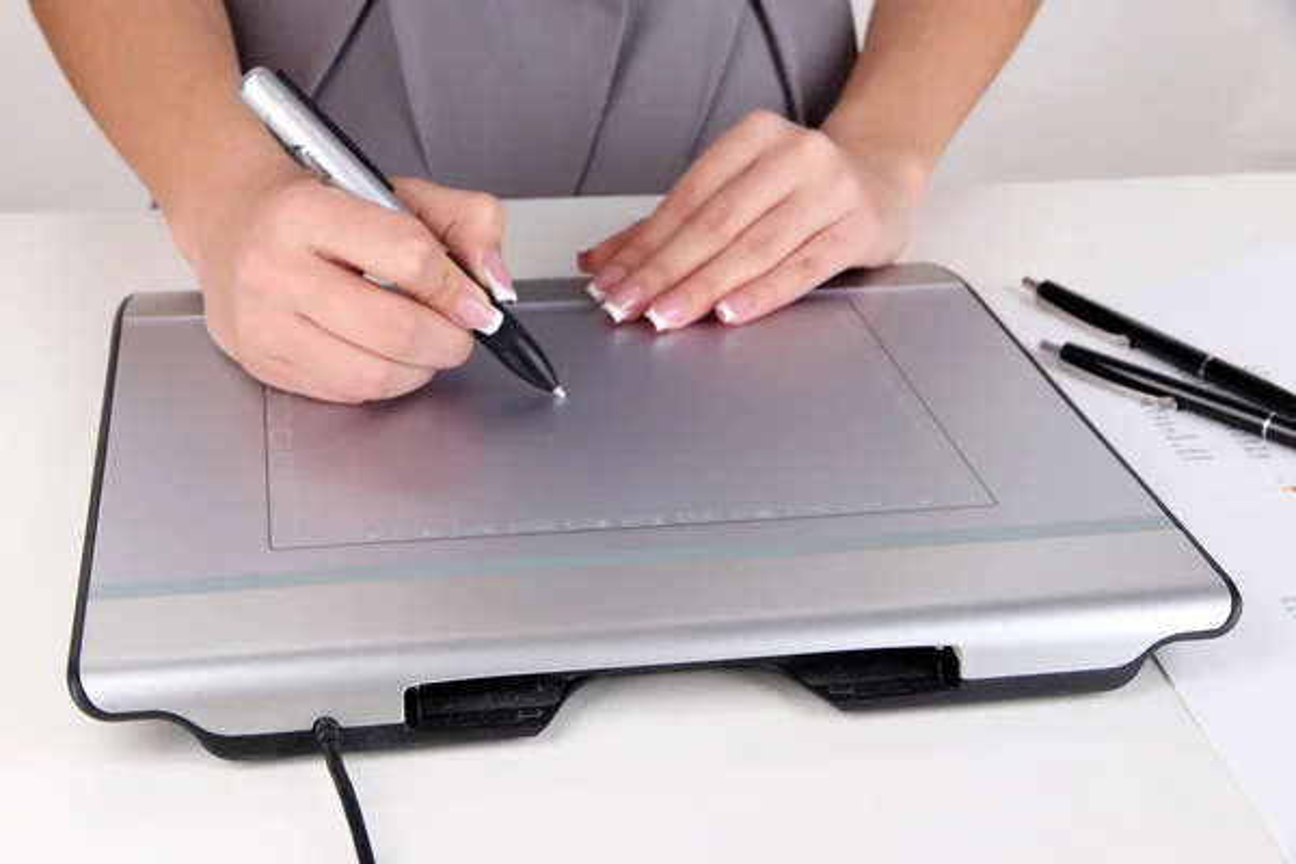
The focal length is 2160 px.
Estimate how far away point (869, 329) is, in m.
0.827
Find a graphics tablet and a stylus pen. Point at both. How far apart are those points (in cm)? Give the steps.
Graphics tablet: pixel (614, 523), depth ≈ 69.8 cm
Stylus pen: pixel (379, 189), depth ≈ 75.8 cm
Offset in the image plane ≈ 14.2 cm
Depth offset = 75.8 − 69.8 = 6.0 cm
Straight-line distance = √(offset in the image plane² + depth offset²) = √(14.2² + 6.0²) = 15.4 cm
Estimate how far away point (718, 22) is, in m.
1.022
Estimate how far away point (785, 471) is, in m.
0.725
